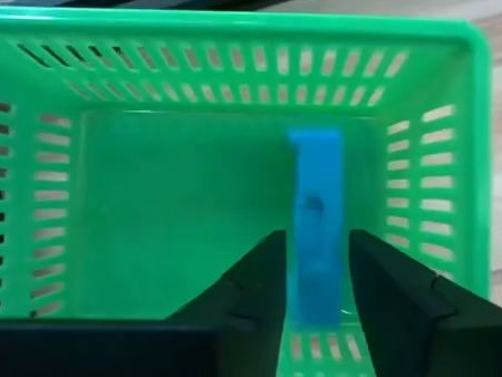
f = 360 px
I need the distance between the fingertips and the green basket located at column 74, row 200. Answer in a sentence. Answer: Right now, the green basket located at column 74, row 200 is 0.100 m from the gripper tips.
